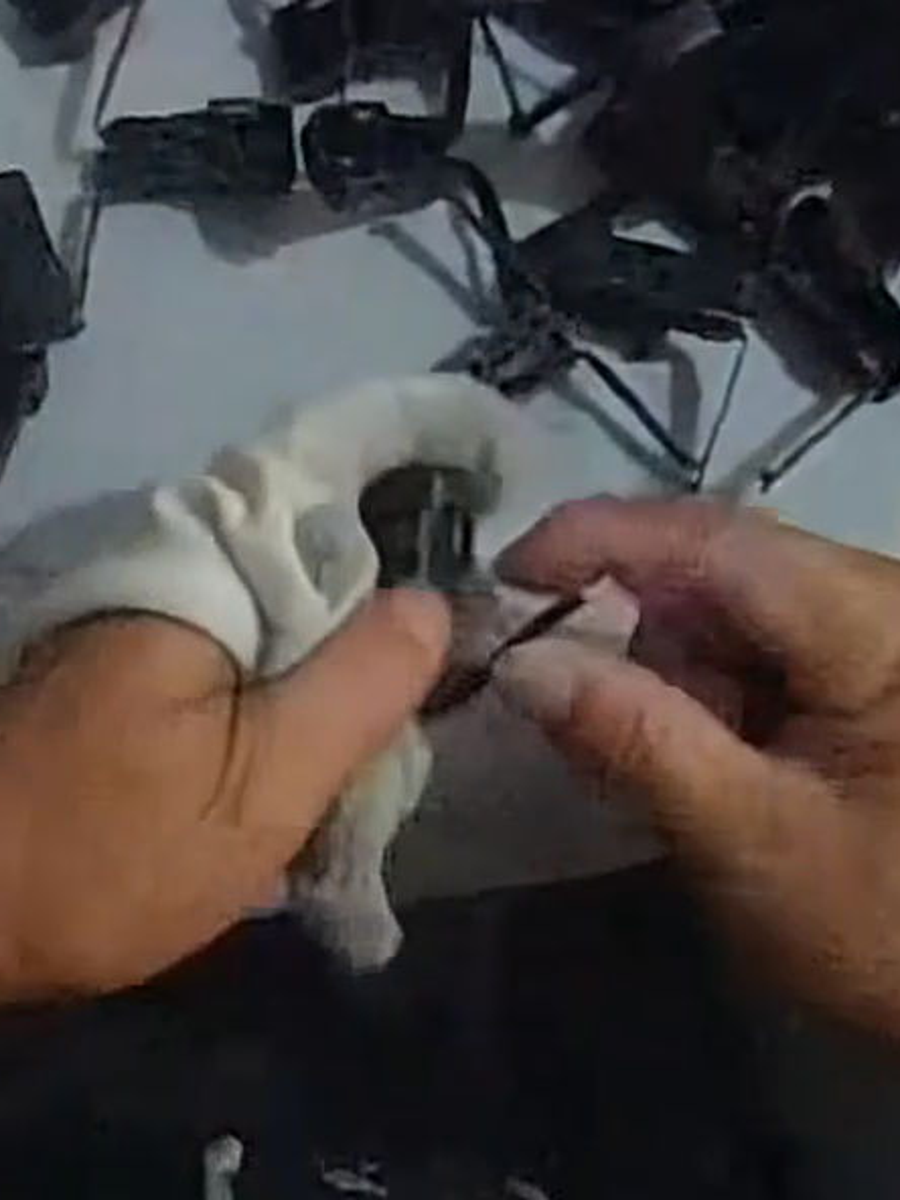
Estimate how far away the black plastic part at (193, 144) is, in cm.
37.3
